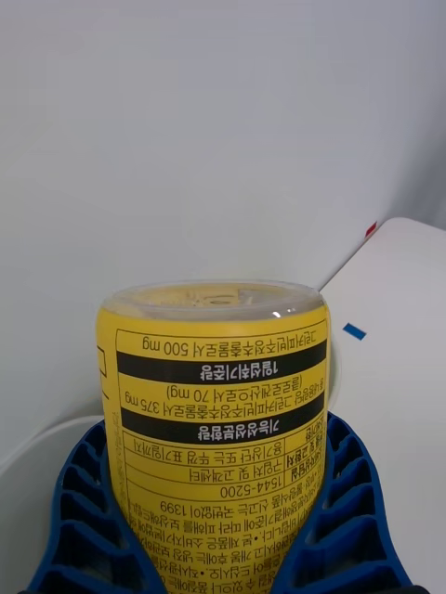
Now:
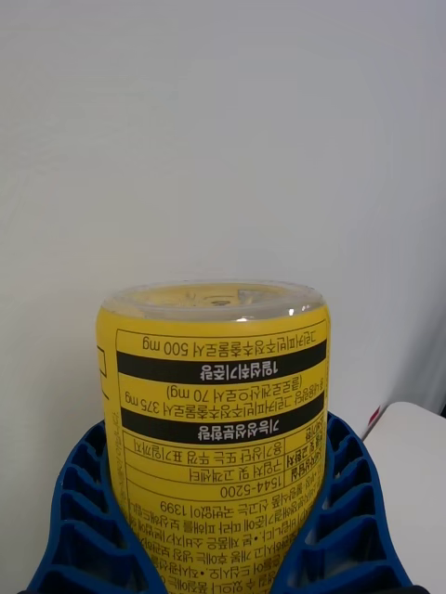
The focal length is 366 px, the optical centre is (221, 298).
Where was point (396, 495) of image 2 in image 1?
[382, 279]
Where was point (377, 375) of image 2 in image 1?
[366, 183]
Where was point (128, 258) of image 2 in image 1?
[156, 66]
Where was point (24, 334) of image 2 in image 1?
[111, 112]
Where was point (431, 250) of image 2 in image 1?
[420, 59]
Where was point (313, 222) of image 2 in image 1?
[283, 35]
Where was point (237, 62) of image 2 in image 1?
out of view
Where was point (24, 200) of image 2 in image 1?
[101, 30]
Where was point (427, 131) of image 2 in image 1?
out of view
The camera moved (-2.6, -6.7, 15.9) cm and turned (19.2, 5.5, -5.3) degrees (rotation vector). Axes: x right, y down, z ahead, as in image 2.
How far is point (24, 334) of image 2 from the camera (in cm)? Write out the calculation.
Same point in image 1: (111, 112)
Lens distortion: small
Without the rotation = (111, 112) rotated by (-19.2, -5.5, 5.3) degrees = (96, 235)
Parallax in y = 235 − 334 = -99 px
Pixels from centre = 235 − 298 = -63 px
Depth = (focal length × move down − pixels from centre × move ahead) / parallax = (366 × (-6.7) − (-63) × 15.9) / (-99) = (-2452.2 − (-1001.7)) / (-99) = -1450.5 / (-99) = 14.7 cm
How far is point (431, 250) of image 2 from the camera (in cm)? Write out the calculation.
Same point in image 1: (420, 59)
Lens distortion: small
Without the rotation = (420, 59) rotated by (-19.2, -5.5, 5.3) degrees = (367, 227)
Parallax in x = 367 − 431 = -64 px
Pixels from centre = 367 − 221 = 146 px
Depth = (focal length × move right − pixels from centre × move ahead) / parallax = (366 × (-2.6) − 146 × 15.9) / (-64) = (-951.6 − 2321.4) / (-64) = -3273 / (-64) = 51.1 cm
